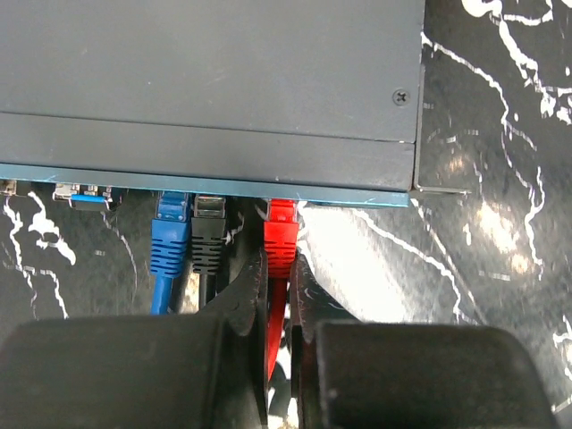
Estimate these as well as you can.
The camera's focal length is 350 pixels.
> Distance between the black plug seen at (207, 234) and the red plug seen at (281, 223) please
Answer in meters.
The red plug seen at (281, 223) lies at a distance from the black plug seen at (207, 234) of about 0.028 m.
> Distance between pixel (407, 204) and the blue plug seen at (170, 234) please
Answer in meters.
The blue plug seen at (170, 234) lies at a distance from pixel (407, 204) of about 0.085 m.
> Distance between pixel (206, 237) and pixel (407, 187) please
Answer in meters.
Pixel (407, 187) lies at a distance from pixel (206, 237) of about 0.073 m.
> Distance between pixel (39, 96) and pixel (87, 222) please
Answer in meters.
Pixel (87, 222) lies at a distance from pixel (39, 96) of about 0.061 m.
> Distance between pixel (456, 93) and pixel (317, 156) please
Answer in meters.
Pixel (317, 156) lies at a distance from pixel (456, 93) of about 0.090 m.
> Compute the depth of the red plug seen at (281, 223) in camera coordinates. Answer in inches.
Seen from the camera, the red plug seen at (281, 223) lies at a depth of 5.2 in.
